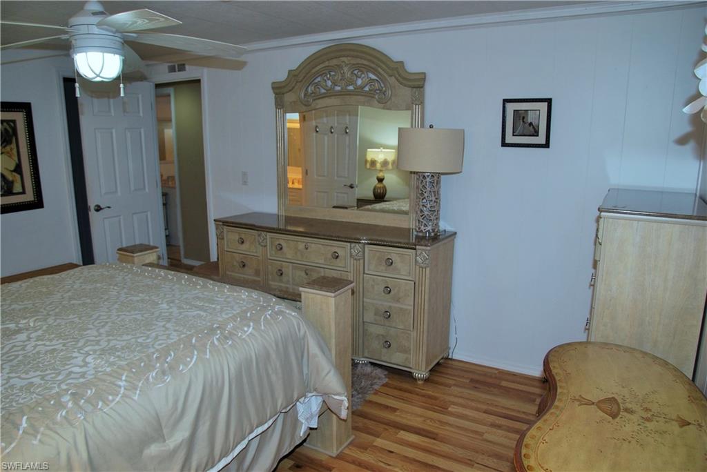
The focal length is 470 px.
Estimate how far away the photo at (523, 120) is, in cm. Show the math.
Endpoints: (501, 122), (551, 122)
Physical size ≈ 31.5 cm
Size in pixels = 551 - 501 = 50 px
Depth = focal length · physical size / size in pixels = 470 · 31.5 / 50 = 296.1 cm
